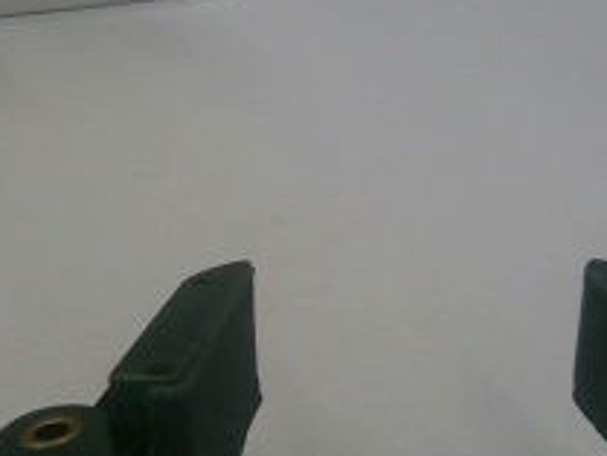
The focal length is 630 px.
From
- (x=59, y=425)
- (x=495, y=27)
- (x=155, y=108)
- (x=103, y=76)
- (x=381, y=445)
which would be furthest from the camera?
(x=495, y=27)

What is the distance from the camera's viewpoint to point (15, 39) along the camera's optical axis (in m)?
0.36

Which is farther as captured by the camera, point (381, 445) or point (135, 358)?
point (381, 445)

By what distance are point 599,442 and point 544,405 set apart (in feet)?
0.06

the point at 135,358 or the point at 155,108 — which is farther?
the point at 155,108

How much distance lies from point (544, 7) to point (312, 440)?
1.219 ft

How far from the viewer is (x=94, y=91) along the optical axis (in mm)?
314

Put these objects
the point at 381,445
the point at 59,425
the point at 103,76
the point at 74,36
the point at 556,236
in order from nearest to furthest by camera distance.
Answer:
the point at 59,425, the point at 381,445, the point at 556,236, the point at 103,76, the point at 74,36

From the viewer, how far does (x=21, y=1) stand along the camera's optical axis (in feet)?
1.25

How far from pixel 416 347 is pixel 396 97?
0.16 meters

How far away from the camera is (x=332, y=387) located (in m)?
0.18

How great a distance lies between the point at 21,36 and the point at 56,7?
0.04m

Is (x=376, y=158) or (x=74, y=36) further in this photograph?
(x=74, y=36)

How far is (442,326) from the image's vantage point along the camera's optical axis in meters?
0.20

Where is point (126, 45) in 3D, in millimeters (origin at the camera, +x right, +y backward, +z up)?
(-95, -356, 99)

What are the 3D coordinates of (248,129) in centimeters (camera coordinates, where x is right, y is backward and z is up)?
(-2.4, -29.1, 4.4)

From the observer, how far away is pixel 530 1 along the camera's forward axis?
0.44 m

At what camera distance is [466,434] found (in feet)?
0.55

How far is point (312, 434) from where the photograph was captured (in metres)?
0.17

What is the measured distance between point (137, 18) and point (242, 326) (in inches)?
13.11

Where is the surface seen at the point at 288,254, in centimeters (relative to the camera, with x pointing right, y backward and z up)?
(-0.5, -22.5, -1.0)

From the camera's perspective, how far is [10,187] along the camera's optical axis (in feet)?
0.83

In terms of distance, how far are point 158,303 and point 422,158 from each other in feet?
0.44
